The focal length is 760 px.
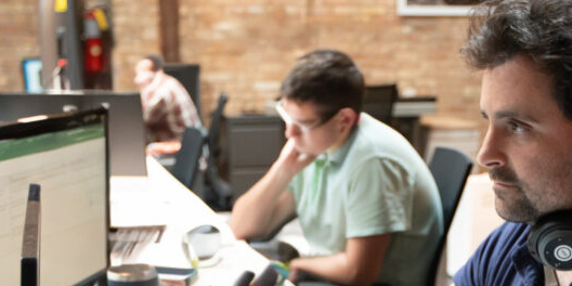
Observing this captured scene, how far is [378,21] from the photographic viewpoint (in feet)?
20.9

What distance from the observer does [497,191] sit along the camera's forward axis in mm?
1147

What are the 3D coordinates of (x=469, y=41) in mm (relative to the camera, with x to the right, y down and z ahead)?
(285, -157, 1175)

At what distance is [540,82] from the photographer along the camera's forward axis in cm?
107

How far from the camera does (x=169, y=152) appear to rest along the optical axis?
14.4ft

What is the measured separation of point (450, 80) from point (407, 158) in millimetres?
4542

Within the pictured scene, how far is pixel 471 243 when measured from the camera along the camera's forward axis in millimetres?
2747

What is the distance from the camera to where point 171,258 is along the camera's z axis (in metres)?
2.11

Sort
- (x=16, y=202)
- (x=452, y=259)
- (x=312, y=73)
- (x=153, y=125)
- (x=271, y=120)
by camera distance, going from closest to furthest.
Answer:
1. (x=16, y=202)
2. (x=312, y=73)
3. (x=452, y=259)
4. (x=153, y=125)
5. (x=271, y=120)

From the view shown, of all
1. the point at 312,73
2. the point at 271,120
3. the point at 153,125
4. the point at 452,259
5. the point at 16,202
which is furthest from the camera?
the point at 271,120

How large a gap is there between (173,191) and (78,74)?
29.6 inches

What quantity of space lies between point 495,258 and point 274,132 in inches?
180

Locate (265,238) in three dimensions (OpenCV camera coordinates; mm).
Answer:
(-71, 341, 2692)

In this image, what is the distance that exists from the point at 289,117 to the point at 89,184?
0.94m

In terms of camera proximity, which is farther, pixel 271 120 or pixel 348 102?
pixel 271 120

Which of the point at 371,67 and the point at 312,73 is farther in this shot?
the point at 371,67

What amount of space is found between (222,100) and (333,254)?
2795mm

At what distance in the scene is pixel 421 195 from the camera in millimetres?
2208

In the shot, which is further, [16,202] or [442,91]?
[442,91]

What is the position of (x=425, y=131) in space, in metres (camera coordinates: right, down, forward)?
(1.13, -0.09, 6.15)

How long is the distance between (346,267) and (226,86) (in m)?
4.12

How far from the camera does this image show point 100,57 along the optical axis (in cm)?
595

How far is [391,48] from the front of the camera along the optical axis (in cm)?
644
